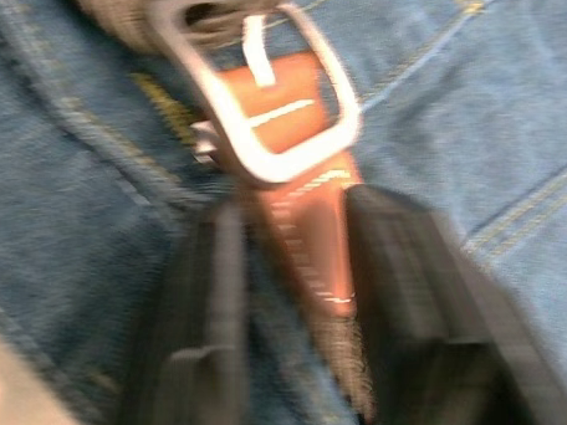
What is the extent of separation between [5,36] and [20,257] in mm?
43

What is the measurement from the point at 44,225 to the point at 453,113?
125 millimetres

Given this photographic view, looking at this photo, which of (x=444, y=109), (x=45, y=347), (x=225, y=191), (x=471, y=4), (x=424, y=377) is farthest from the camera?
(x=471, y=4)

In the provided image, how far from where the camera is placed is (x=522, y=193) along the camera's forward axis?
0.17 m

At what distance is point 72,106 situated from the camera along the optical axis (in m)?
0.10

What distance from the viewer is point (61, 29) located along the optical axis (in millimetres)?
97

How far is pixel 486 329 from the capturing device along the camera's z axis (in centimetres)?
6.1

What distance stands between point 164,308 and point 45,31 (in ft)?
0.21

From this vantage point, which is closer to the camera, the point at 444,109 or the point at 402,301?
the point at 402,301

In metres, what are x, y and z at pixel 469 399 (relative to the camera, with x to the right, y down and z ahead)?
(0.023, 0.024, 0.063)

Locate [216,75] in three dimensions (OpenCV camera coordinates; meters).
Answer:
(-0.013, -0.027, 0.097)

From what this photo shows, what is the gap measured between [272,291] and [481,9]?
15.6 cm

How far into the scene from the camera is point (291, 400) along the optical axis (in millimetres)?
102

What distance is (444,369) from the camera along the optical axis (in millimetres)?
62

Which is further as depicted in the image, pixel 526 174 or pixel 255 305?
pixel 526 174

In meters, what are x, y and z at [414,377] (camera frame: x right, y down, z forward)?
(0.016, 0.021, 0.063)

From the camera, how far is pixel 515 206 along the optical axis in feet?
0.56

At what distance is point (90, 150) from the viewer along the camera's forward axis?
3.84 inches

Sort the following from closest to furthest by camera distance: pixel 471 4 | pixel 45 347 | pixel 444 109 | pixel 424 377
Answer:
pixel 424 377
pixel 45 347
pixel 444 109
pixel 471 4

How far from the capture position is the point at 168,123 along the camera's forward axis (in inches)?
4.22

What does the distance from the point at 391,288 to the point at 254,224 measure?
0.04m

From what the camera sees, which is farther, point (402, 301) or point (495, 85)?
point (495, 85)

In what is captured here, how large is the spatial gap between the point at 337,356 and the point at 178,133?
5.8 centimetres
